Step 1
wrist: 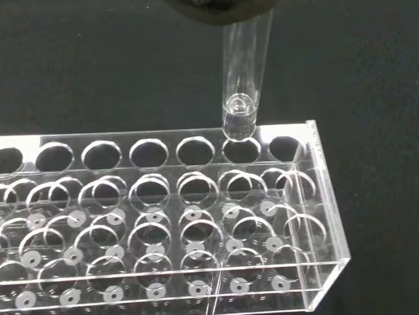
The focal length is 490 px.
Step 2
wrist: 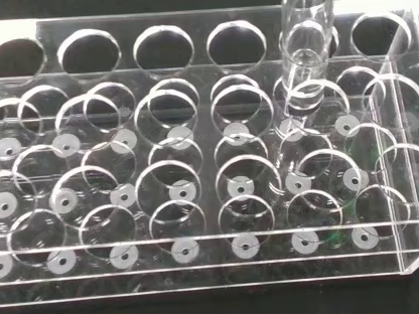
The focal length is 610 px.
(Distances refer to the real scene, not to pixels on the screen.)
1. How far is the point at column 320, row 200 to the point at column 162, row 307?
7.4 centimetres
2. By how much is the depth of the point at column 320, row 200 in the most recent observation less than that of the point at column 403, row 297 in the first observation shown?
4.8 centimetres
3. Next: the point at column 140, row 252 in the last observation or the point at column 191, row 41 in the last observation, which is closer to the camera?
the point at column 191, row 41 in the last observation
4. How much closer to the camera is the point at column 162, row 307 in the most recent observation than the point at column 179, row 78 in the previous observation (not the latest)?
13.9 centimetres
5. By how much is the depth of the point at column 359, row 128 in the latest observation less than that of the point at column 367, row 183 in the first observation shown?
9.2 centimetres
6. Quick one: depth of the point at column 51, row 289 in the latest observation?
24.4 centimetres
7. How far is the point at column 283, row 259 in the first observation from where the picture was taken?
27.7 centimetres
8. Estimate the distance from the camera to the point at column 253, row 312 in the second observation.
23.9 centimetres
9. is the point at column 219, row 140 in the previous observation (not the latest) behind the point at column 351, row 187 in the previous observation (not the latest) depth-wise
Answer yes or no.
no
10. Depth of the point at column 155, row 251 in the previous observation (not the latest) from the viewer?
27.3 centimetres
